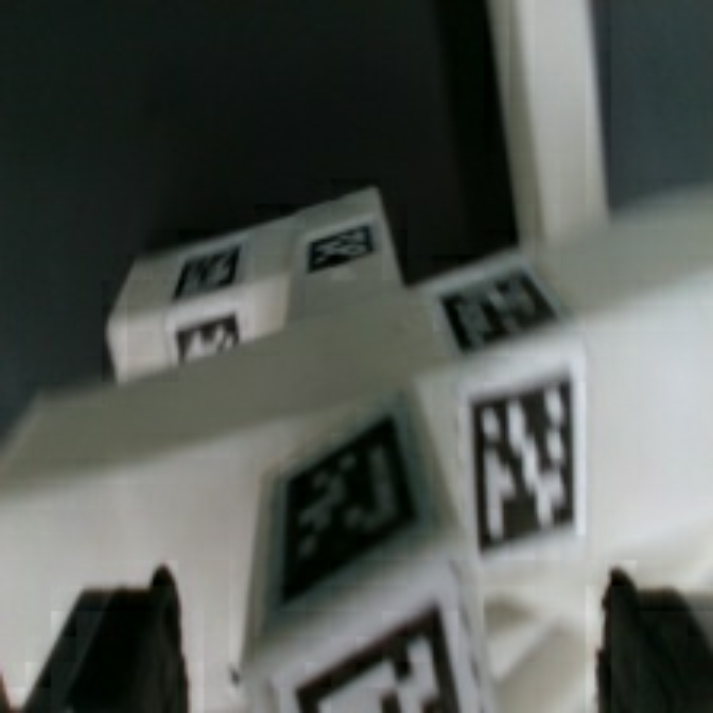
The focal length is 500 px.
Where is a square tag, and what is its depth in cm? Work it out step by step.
Location: (479, 316)
Edges: (449, 327), (544, 289)
Span in the image = √((544 − 449)² + (327 − 289)²) = 102 px
True span ≈ 2.1 cm
Depth = focal length × true span / span in the image = 500 × 2.1 / 102 = 10.3 cm
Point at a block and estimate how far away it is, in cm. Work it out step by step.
Location: (345, 256)
Edges: (295, 266), (390, 239)
Span in the image = √((390 − 295)² + (266 − 239)²) = 99 px
True span ≈ 3.0 cm
Depth = focal length × true span / span in the image = 500 × 3.0 / 99 = 15.2 cm
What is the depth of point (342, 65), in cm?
17.8
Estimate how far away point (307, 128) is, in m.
0.182
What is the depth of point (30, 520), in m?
0.101
